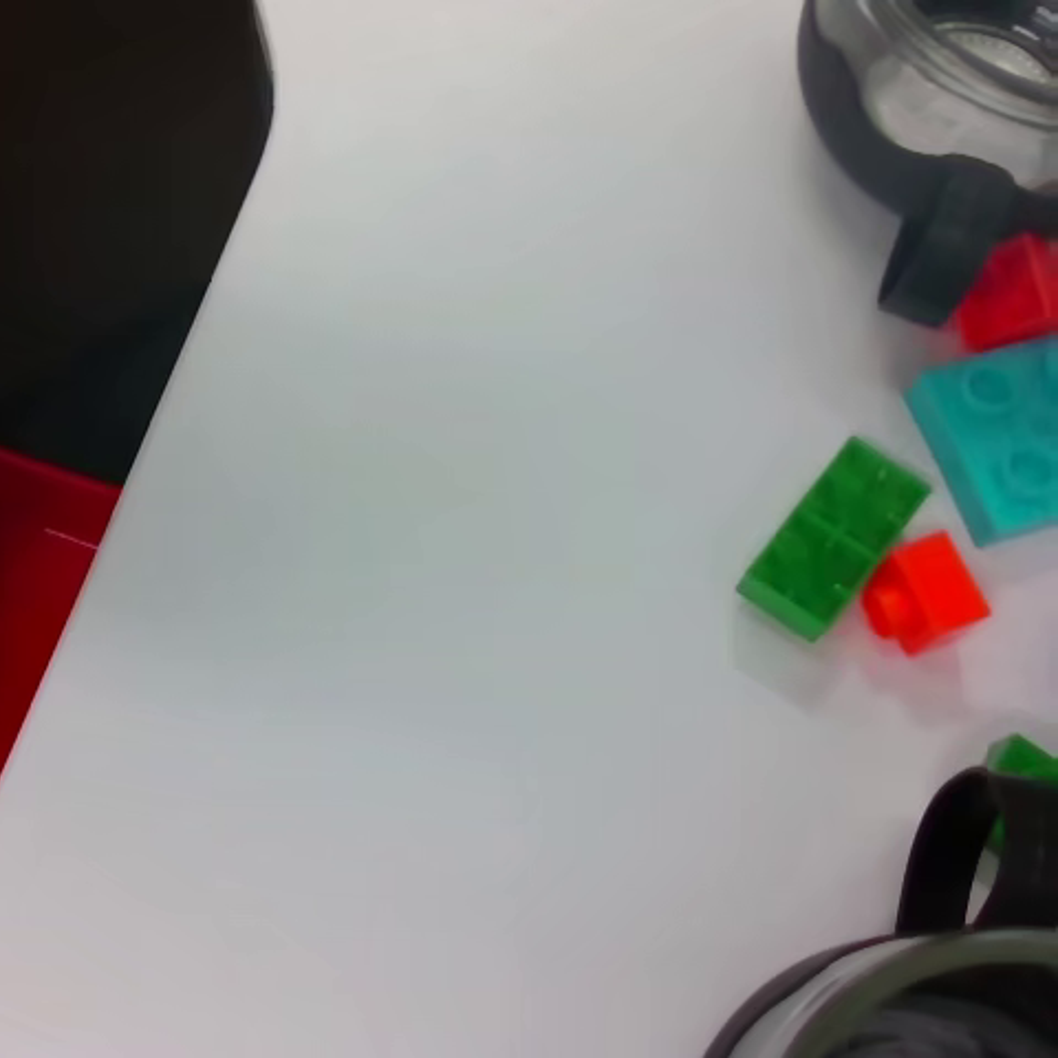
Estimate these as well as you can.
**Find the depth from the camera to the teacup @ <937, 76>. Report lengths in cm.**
21.4 cm

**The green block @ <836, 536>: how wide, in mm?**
16 mm

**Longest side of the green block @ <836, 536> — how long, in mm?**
34 mm

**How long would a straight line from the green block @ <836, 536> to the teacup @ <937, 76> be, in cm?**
7.5 cm

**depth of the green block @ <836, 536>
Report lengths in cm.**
22.7 cm

